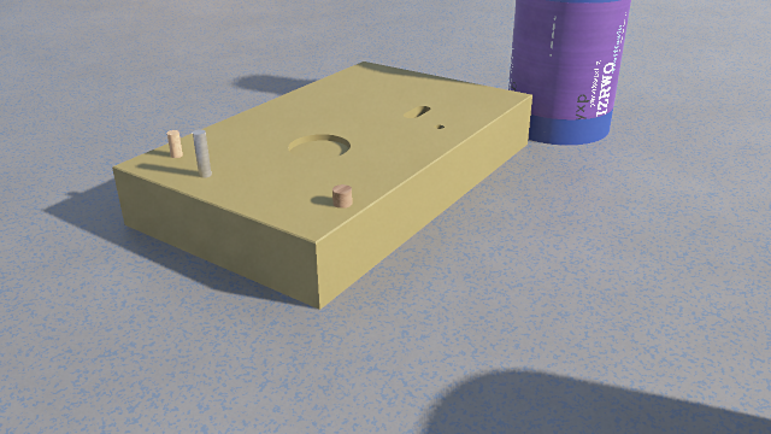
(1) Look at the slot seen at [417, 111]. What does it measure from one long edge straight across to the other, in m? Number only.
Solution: 0.008
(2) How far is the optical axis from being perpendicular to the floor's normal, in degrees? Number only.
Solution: 29
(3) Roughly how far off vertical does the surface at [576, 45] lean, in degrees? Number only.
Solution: 0
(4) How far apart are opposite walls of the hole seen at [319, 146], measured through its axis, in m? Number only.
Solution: 0.028
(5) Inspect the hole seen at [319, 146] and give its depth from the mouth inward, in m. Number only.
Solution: 0.003
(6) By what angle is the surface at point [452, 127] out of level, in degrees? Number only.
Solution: 0
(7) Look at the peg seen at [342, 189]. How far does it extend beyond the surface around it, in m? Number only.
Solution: 0.006
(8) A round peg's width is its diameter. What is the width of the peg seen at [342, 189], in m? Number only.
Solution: 0.007
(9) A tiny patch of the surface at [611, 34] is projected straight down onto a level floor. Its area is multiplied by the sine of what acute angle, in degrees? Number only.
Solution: 0
